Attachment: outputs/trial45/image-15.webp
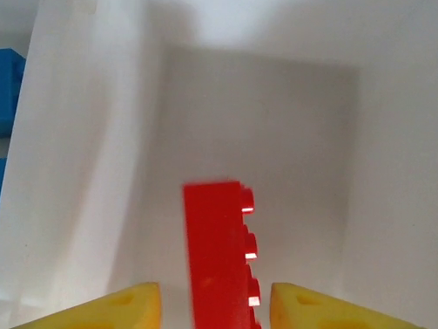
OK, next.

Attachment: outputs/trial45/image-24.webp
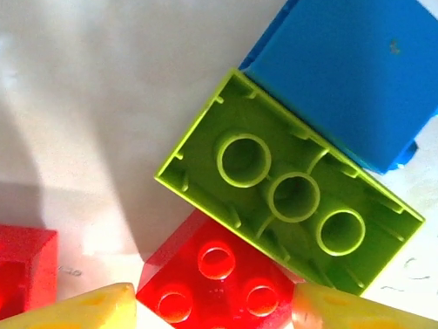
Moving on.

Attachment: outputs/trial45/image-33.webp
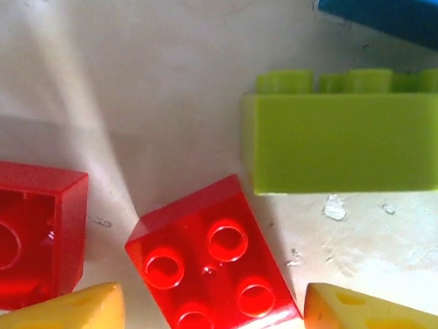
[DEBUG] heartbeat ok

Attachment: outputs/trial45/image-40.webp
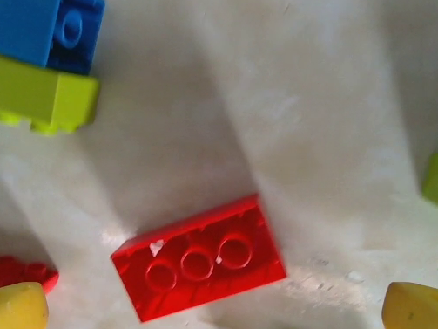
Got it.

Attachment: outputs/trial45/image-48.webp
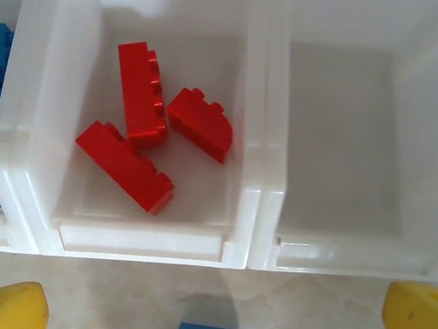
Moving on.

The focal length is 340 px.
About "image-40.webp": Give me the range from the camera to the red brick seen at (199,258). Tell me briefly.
It's about 0.137 m away.
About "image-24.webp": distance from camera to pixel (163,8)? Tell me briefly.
That's 0.095 m.
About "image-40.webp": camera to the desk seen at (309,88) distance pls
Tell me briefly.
The desk seen at (309,88) sits about 0.139 m away.
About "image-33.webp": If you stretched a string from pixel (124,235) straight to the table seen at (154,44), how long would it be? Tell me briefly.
That's roughly 0.054 m.
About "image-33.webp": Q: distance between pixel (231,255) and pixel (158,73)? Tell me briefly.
That's roughly 0.051 m.
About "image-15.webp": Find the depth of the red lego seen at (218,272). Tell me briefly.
Depth: 0.092 m.
